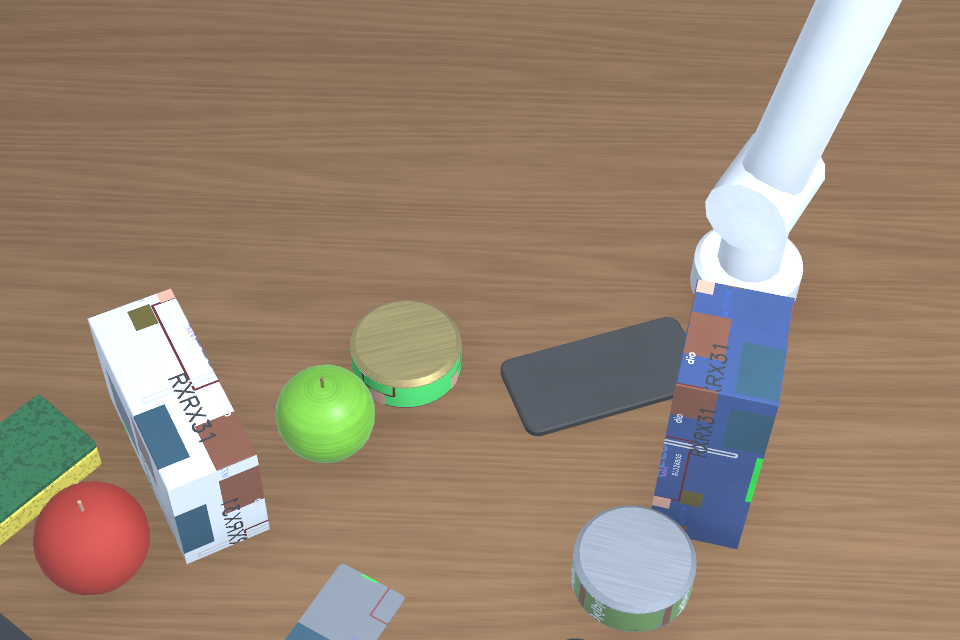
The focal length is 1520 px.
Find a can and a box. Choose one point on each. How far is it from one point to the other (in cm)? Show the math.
Can: pixel (406, 353), depth ≈ 114.8 cm
Box: pixel (722, 409), depth ≈ 96.5 cm
Offset across the image ≈ 21.3 cm
Depth offset = 114.8 - 96.5 = 18.3 cm
Total distance = √(offset across the image² + depth offset²) = √(21.3² + 18.3²) = 28.1 cm
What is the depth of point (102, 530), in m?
1.009
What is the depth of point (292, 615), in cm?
104.6
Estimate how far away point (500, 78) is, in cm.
139.6
